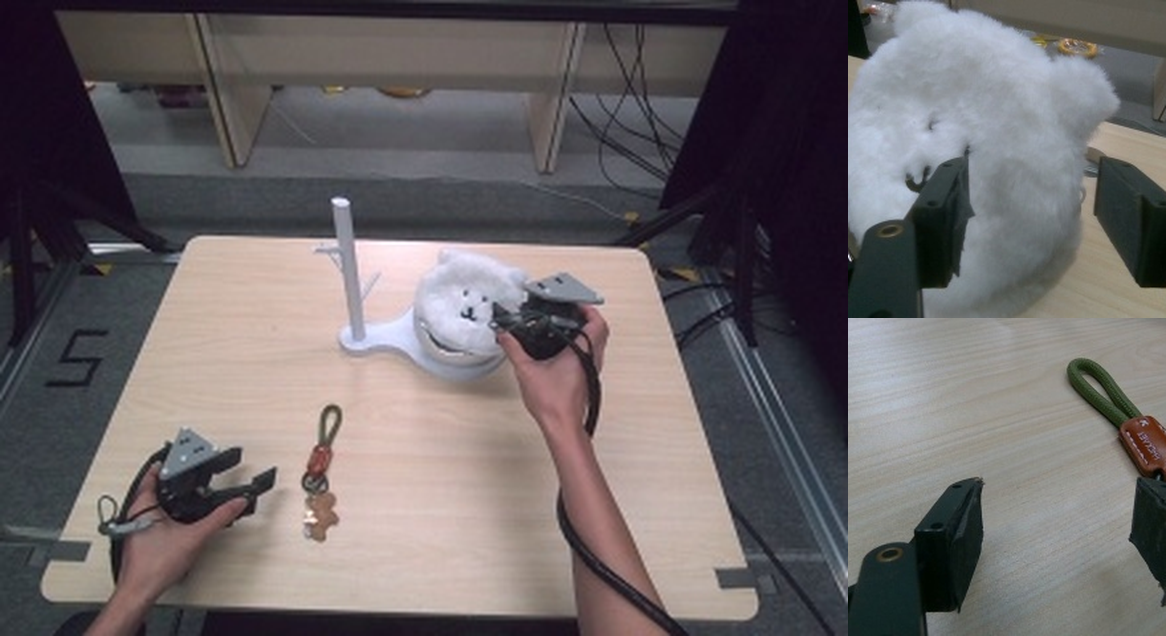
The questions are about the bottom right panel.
Q1. I wonder if the spot at pixel (x=1077, y=615) is further away from the camera than the orange leather tag at (x=1153, y=447).
[A] No [B] Yes
A1. [A] No

Q2. Please report the distance between the lens and the spot at pixel (x=954, y=423).
[A] 7.4 cm [B] 70.9 cm [C] 33.4 cm [D] 15.7 cm
A2. [D] 15.7 cm

Q3. Note to self: check how much farther the spot at pixel (x=902, y=357) is from the camera than the spot at pixel (x=1093, y=621).
[A] 9.0 cm [B] 16.1 cm [C] 5.1 cm
A3. [A] 9.0 cm

Q4. Can you tell if the spot at pixel (x=965, y=477) is more than 20 cm away from the camera?
[A] Yes [B] No
A4. [B] No

Q5. Give the depth of the spot at pixel (x=1056, y=591) relative to the camera.
[A] 10.7 cm [B] 5.5 cm
A5. [A] 10.7 cm

Q6. Estimate the camera's range to the spot at pixel (x=1148, y=375).
[A] 19.6 cm [B] 13.8 cm
A6. [A] 19.6 cm

Q7. Give an estimate of the distance between the spot at pixel (x=1077, y=615) and the orange leather tag at (x=1153, y=447).
[A] 5.8 cm [B] 9.0 cm [C] 13.7 cm
A7. [B] 9.0 cm

